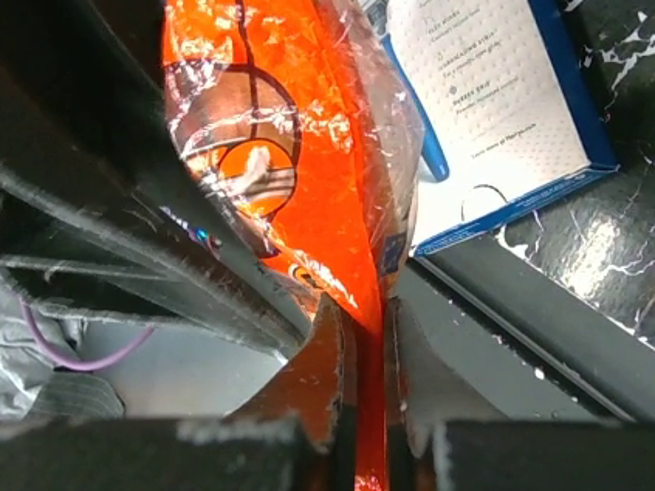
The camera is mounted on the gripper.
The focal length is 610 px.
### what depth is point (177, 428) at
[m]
about 0.035 m

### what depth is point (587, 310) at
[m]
about 0.281 m

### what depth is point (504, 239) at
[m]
about 0.310 m

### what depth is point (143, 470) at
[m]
about 0.033 m

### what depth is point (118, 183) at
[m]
about 0.139 m

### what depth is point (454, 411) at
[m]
about 0.077 m

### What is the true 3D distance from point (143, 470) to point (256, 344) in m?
about 0.130 m

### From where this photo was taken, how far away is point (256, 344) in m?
about 0.163 m

